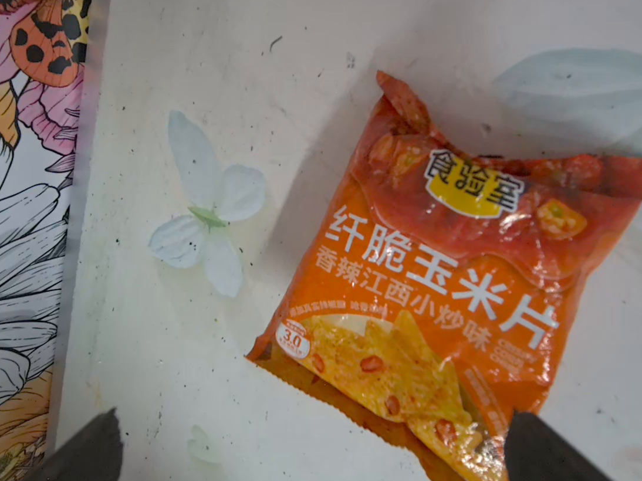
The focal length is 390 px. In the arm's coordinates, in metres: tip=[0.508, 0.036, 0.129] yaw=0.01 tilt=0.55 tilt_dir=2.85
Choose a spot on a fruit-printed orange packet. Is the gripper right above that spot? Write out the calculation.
Fruit-printed orange packet: at (420, 325)
Spot straight below the gripper: (405, 289)
Offset right in the image ≈ 0.007 m
Offset up in the image ≈ -0.013 m
Image right, in the arm's axes = (cos(yaw), sin(yaw)) = (cos(0.01), sin(0.01)) = (1.000, 0.010)
Image up, in the arm's axes = (-sin(yaw), cos(yaw)) = (-0.010, 1.000)
Move = offset right × image right + offset up × image up = 0.007 × (1.000, 0.010) + (-0.013) × (-0.010, 1.000) = (0.007, -0.013) m
Goal = tip + move = (0.508, 0.036) + (0.007, -0.013) = (0.515, 0.023) m
Length of the move = √(0.007² + (-0.013)²) = 0.015 m
Lined up (within 0.02 m)? 0.015 < 0.02, so yes
